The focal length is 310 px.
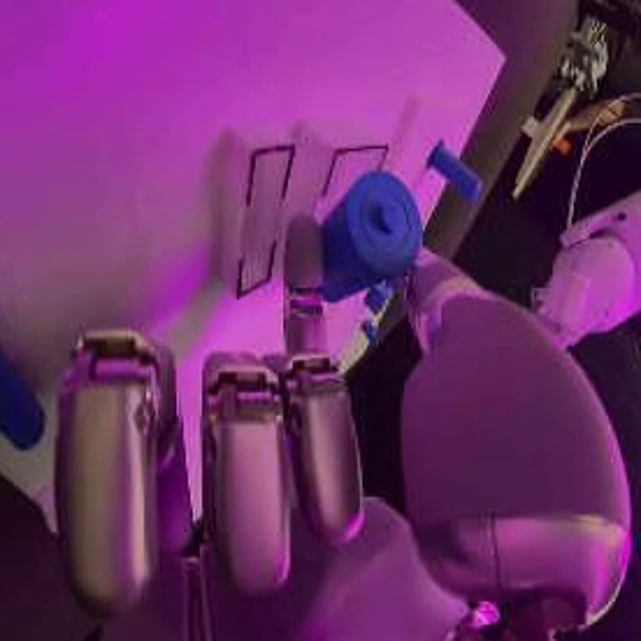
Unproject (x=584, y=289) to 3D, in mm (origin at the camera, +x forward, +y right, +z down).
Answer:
(260, 280, -28)

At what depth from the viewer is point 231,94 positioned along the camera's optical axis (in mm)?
85

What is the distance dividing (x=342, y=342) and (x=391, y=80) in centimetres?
23.3

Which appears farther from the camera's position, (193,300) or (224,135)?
(193,300)

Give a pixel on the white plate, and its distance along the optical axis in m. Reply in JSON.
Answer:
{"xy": [112, 45], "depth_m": 0.053}

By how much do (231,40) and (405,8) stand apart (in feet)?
0.27

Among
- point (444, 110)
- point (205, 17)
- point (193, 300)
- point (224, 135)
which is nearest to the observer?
point (205, 17)

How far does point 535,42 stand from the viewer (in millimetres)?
263

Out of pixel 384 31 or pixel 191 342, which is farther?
pixel 191 342

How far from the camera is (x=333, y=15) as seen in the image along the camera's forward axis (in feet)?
0.29

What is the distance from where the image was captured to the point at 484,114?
0.28 metres

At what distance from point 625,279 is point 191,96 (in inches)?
16.29

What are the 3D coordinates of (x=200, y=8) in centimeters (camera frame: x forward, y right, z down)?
(6.2, -3.2, -6.3)

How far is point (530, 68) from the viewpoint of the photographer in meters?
0.31

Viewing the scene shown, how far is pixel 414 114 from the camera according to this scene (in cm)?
16.8

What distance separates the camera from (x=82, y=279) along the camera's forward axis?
0.268 feet

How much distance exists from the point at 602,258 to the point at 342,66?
13.30 inches

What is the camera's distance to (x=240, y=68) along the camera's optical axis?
0.08 meters
